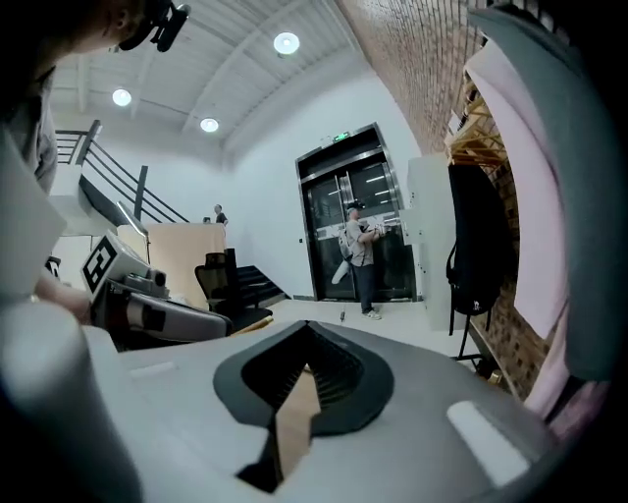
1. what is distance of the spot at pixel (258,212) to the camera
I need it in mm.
That's 3451 millimetres.
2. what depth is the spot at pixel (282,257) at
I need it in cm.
Maybe 323.1 centimetres.
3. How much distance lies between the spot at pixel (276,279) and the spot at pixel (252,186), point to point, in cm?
I'd say 244.0 centimetres.
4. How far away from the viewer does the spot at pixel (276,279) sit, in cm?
The depth is 335.2 centimetres.
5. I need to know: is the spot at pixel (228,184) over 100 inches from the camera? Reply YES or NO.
YES
